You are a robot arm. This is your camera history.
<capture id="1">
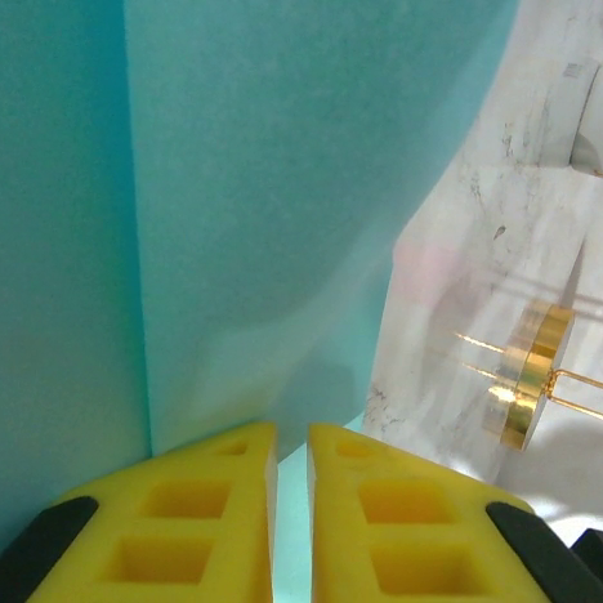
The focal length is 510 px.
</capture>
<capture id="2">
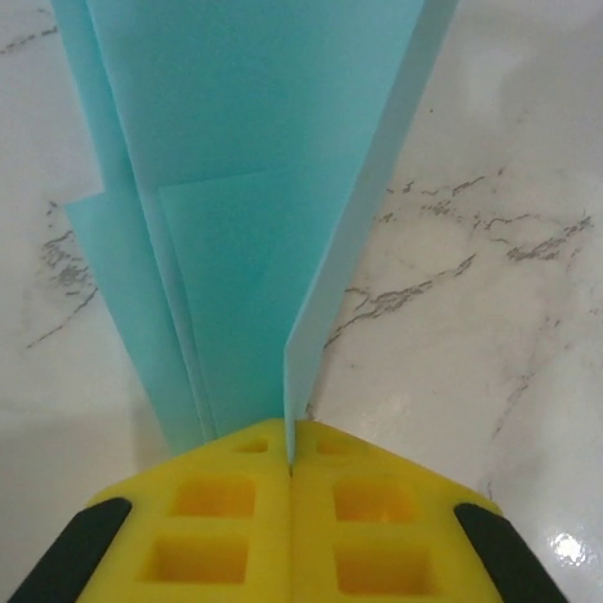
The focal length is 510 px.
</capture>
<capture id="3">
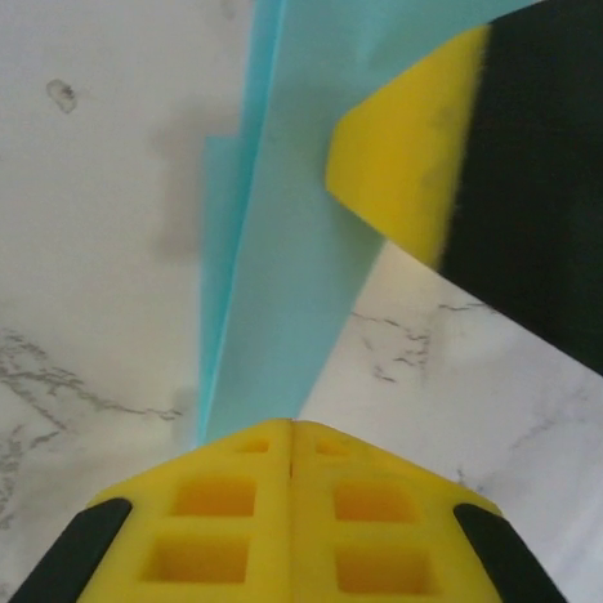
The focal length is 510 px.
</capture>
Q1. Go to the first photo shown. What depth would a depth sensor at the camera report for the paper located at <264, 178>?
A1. Approximately 2.9 inches.

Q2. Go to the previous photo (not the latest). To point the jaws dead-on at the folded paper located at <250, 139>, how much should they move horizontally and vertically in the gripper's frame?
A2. The offset is 0.3 inches left and 2.0 inches up.

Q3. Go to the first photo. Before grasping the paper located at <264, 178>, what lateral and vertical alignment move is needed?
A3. You'd go 0.2 inches left and 2.0 inches up.

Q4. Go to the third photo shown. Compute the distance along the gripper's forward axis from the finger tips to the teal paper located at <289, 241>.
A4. 1.1 inches in the pointing direction.

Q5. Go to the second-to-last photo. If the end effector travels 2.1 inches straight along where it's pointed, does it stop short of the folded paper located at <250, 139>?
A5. no

